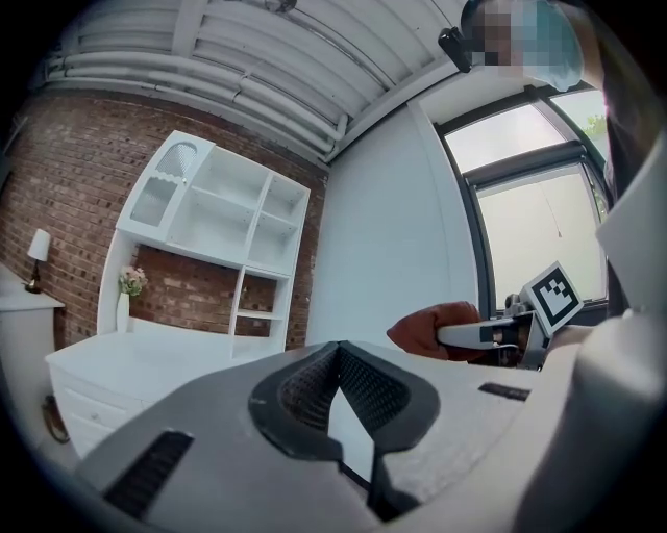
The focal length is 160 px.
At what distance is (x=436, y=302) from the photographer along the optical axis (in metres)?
0.580

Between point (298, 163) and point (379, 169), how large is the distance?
2.891 ft

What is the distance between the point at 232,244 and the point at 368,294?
92.6 cm

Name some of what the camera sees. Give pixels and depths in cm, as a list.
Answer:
- cloth (430, 327): 19.7 cm

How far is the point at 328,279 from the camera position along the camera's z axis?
119.8 centimetres

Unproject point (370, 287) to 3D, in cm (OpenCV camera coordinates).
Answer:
(19.8, 12.8, 88.0)

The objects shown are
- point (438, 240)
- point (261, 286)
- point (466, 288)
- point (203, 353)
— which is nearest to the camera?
point (466, 288)

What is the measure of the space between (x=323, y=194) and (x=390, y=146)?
2.711ft

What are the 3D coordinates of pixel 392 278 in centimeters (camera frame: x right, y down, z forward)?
(29.2, 6.7, 78.3)

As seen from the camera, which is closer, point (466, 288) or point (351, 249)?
point (466, 288)

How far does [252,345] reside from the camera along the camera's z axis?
909mm

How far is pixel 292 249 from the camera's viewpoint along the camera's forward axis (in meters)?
0.994

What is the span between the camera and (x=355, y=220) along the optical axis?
3.666 feet

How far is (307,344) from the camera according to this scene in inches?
47.57

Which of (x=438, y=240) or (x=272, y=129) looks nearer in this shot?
(x=438, y=240)

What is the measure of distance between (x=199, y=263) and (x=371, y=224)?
3.785 ft

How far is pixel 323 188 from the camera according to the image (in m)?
1.618

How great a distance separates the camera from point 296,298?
1261 mm
